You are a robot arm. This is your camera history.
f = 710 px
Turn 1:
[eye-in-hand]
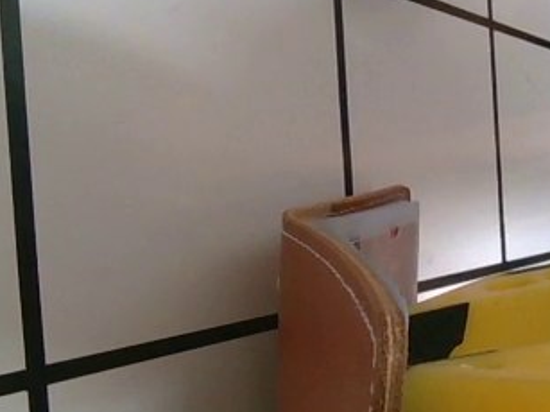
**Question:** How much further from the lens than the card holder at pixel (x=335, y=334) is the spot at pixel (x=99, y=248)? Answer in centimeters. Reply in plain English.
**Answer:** I'd say 3.8 cm.

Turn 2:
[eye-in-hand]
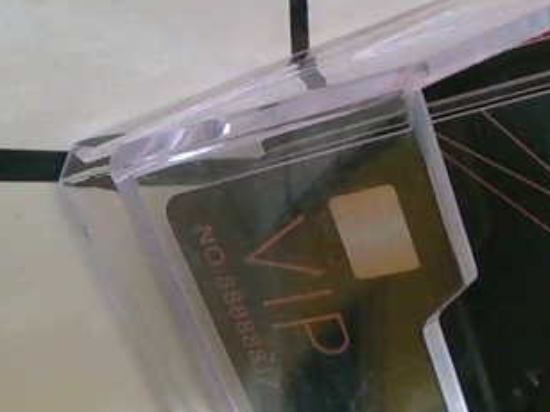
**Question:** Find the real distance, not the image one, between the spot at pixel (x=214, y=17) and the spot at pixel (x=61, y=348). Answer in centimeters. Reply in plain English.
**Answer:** It comes to 5.3 cm.

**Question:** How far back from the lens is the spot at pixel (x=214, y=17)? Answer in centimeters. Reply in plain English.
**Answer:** 11.0 cm from the camera.

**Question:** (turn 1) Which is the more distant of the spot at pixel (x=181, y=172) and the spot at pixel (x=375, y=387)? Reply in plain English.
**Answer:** The spot at pixel (x=181, y=172) is the more distant one.

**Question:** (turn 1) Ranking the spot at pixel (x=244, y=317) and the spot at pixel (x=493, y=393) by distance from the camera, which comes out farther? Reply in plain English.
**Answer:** It would be the spot at pixel (x=244, y=317).

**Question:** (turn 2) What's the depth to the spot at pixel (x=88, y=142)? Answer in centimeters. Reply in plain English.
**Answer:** Approximately 9.8 cm.

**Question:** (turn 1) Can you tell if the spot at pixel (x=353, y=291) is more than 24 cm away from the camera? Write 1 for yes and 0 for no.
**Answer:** 0

